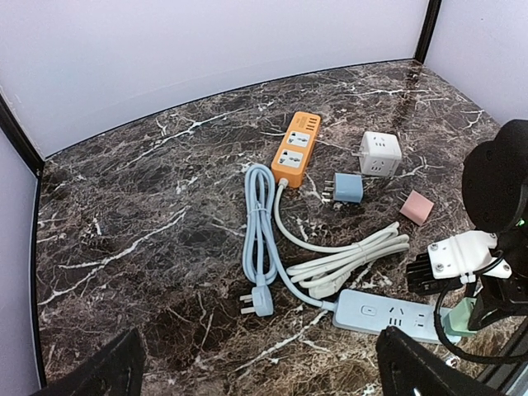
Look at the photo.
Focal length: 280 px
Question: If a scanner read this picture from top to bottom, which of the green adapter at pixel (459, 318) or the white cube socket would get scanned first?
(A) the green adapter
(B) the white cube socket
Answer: (B)

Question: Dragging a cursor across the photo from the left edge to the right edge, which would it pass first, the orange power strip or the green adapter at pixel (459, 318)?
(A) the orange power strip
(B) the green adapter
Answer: (A)

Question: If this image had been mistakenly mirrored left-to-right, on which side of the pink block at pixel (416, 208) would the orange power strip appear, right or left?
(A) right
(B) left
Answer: (A)

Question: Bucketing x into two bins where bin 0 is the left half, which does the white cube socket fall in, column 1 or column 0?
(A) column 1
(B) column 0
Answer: (A)

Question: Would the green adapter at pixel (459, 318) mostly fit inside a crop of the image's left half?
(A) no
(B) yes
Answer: (A)

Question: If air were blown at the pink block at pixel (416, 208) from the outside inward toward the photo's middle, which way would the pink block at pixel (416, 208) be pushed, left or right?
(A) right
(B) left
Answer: (B)

